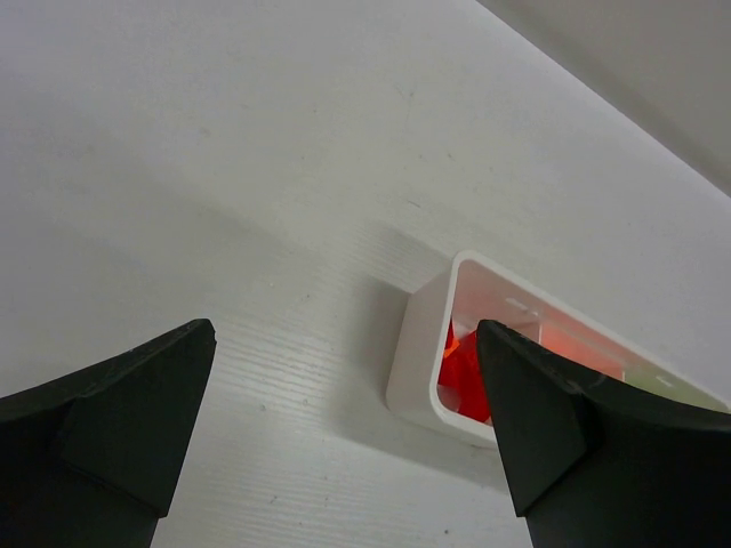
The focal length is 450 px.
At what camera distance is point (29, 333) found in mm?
197

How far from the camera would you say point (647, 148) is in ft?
1.785

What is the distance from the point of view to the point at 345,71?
33.7 cm

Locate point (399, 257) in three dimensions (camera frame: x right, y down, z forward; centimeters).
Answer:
(2.1, -1.6, 30.9)

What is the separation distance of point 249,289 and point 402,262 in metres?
0.109

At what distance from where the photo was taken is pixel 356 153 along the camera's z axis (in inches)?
12.53

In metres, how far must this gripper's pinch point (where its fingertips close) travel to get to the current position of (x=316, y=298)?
0.123

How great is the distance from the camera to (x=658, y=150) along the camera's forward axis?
22.01 inches

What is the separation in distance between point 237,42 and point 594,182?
36.7 centimetres

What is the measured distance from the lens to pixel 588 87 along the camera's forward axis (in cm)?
52.9

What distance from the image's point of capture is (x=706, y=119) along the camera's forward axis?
1.802 ft

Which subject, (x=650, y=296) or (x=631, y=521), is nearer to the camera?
(x=631, y=521)

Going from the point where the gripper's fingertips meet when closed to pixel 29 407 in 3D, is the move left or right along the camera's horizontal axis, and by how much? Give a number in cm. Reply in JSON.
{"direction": "left", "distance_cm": 5.3}

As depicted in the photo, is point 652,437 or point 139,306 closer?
point 652,437

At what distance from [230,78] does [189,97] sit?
0.033 meters

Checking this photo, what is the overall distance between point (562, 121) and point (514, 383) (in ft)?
1.426

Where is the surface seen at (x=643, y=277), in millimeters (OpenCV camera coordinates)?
(281, -3, 452)

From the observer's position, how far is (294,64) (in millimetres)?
315

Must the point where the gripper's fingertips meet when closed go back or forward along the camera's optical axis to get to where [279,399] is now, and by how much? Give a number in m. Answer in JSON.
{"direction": "forward", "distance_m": 0.091}

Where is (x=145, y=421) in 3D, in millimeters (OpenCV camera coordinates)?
(-52, 33, 104)

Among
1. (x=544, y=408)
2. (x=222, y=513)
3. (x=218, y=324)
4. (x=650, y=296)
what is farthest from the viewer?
(x=650, y=296)

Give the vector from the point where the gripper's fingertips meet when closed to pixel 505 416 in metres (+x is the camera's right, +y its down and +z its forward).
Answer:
(0.044, 0.021, -0.026)

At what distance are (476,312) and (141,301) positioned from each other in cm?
20.3

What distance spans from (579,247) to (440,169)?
0.162 metres

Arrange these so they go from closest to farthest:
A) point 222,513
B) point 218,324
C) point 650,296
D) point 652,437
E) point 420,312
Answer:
point 652,437 < point 222,513 < point 218,324 < point 420,312 < point 650,296

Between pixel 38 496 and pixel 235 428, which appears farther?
pixel 235 428

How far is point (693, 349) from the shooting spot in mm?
459
